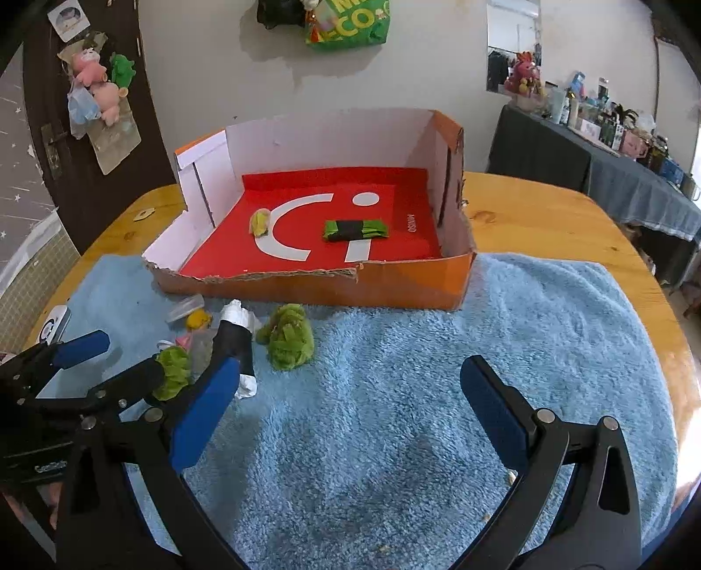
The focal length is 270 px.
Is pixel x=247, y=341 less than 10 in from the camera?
yes
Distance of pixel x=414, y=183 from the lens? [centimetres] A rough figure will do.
I'd estimate 33 cm.
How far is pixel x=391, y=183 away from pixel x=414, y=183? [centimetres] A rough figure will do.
About 3 cm, straight-line.
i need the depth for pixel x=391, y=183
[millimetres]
Approximately 332 mm.
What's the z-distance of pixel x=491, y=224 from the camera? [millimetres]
281 mm.
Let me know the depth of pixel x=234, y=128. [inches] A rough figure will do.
About 12 in from the camera.
